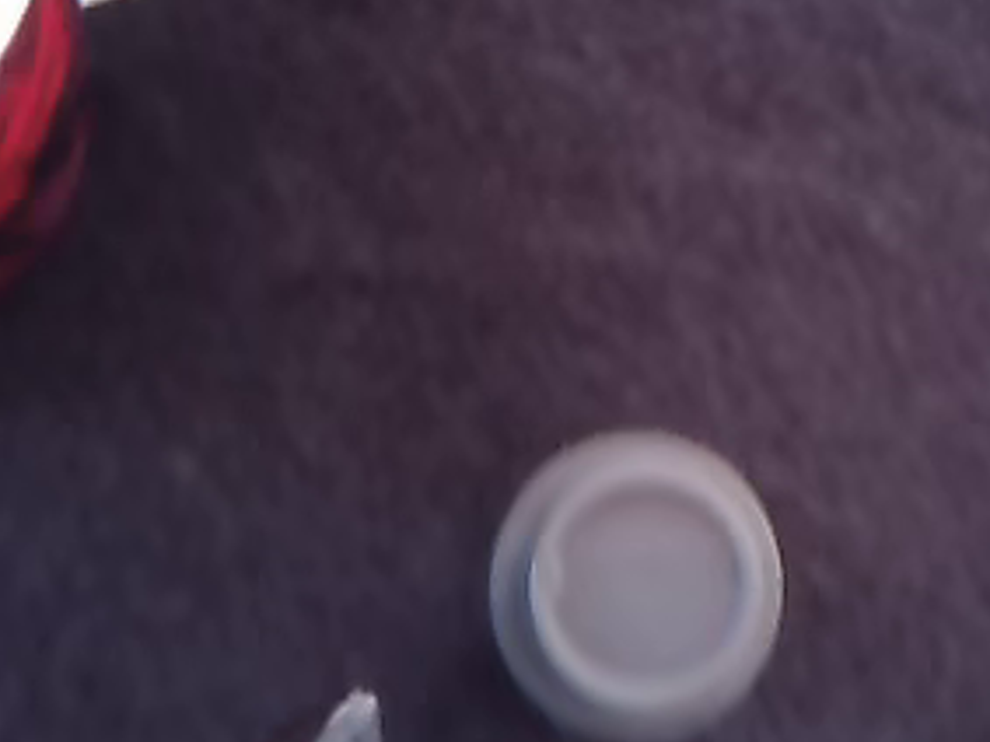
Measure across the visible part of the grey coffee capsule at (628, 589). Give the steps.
Actual size ≈ 3.7 cm
Opposite edges: (488, 589), (781, 589)
Apparent size = 781 - 488 = 293 px
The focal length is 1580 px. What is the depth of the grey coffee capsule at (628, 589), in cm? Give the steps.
Depth = focal length * actual size / apparent size = 1580 * 3.7 / 293 = 20.0 cm
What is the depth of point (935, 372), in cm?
25.1
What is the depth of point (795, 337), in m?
0.245
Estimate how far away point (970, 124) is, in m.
0.260
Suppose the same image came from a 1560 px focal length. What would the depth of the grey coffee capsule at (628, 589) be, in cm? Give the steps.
Depth = focal length * actual size / apparent size = 1560 * 3.7 / 293 = 19.7 cm
